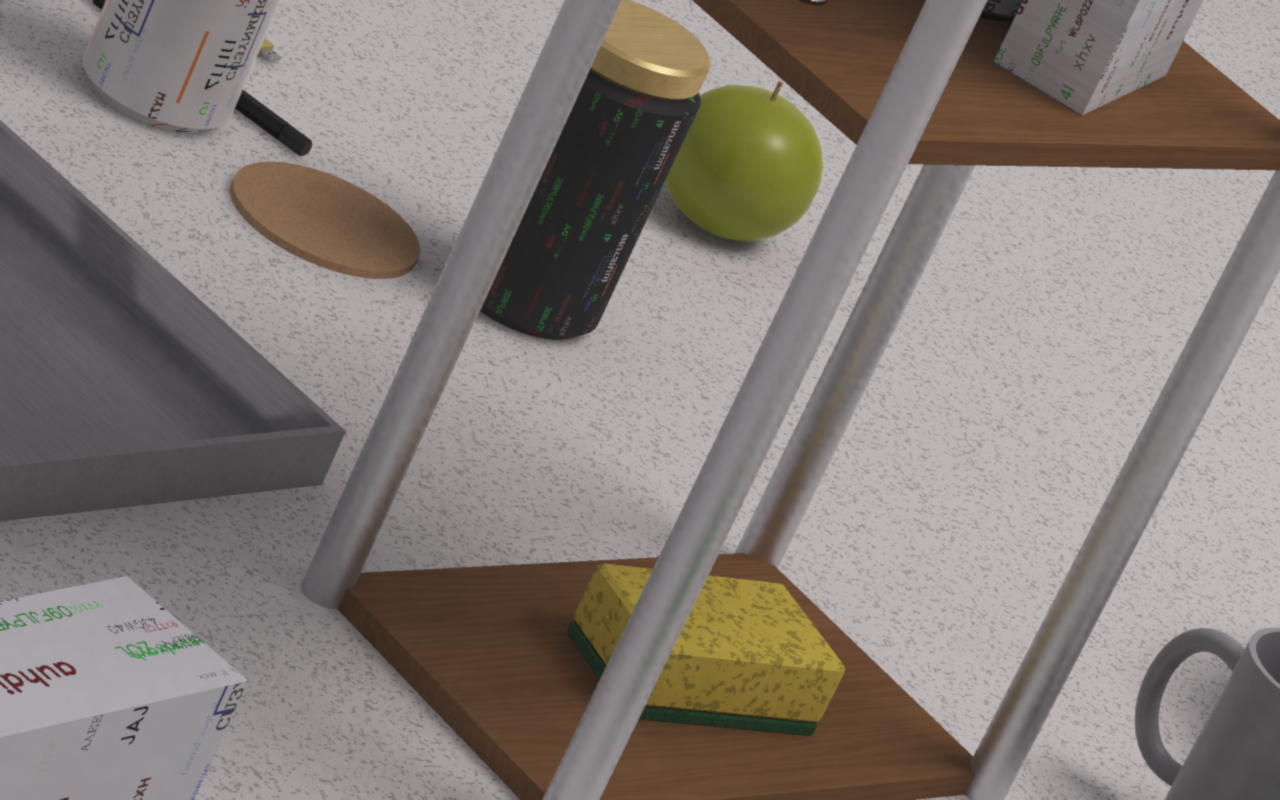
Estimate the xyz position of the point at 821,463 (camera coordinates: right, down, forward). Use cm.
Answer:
(7.5, 2.6, 243.8)

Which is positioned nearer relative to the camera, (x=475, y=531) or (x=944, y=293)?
(x=475, y=531)

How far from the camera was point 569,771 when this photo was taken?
7.185 feet

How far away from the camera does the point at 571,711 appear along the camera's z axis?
227.7cm

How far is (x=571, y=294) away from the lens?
8.426ft

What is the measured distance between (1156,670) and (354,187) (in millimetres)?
455

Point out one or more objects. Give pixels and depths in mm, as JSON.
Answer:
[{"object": "jar", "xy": [601, 177], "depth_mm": 2540}, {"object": "mug", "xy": [1232, 727], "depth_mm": 2352}]

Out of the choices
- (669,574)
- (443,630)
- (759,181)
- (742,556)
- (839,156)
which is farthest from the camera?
(839,156)

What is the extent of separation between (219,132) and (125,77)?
0.06m

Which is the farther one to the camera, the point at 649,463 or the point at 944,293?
the point at 944,293

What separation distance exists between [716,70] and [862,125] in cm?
84.9

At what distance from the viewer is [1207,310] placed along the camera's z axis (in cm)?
228.2

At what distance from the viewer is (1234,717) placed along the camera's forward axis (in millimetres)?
2352

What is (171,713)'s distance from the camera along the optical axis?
2.02 meters

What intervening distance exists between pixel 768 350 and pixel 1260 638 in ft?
1.14

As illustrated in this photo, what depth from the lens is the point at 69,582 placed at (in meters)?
2.23

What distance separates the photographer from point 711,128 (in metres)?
2.72

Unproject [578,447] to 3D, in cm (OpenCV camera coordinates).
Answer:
(-2.6, 2.0, 250.4)
